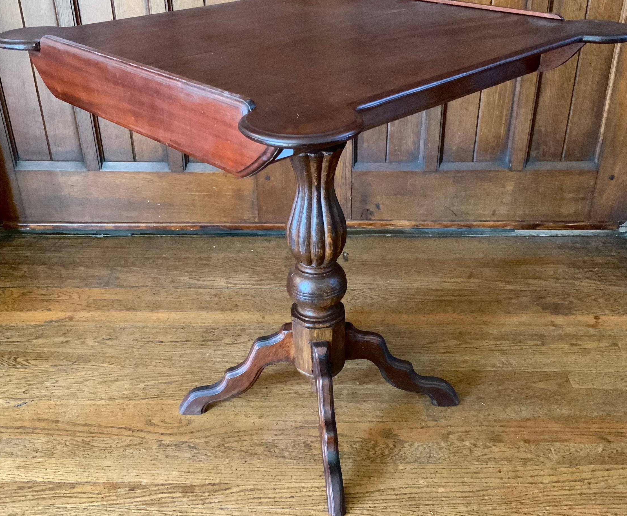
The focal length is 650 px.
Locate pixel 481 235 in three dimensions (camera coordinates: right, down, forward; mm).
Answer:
(568, -77, 2193)

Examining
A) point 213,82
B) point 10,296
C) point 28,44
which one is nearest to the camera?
point 213,82

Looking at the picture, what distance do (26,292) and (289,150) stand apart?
4.47 feet

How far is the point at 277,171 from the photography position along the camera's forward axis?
6.96 feet

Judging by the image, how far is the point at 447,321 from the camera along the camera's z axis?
1.77 meters

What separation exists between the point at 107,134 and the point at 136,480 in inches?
47.4

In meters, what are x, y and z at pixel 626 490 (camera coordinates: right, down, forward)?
(0.61, 0.46, 1.27)

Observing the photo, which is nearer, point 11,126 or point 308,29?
point 308,29

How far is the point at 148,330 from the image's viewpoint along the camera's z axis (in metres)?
1.75

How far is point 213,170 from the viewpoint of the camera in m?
2.13

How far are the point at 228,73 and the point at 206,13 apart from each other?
1.60 feet

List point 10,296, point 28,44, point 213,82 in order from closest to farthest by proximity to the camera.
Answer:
point 213,82
point 28,44
point 10,296

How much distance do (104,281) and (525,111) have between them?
139 cm

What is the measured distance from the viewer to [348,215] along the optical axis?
218 centimetres

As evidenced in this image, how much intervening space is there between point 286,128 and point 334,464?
2.37 ft

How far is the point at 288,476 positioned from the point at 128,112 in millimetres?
768

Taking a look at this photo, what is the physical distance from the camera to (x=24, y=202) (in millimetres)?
2199

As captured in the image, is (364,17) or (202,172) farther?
(202,172)

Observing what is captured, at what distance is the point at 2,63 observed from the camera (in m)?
2.00

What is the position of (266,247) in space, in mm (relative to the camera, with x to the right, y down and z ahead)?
(-155, -35, 2144)

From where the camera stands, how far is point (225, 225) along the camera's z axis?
221cm

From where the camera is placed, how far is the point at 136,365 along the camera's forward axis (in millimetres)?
1620

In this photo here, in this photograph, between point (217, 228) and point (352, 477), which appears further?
point (217, 228)
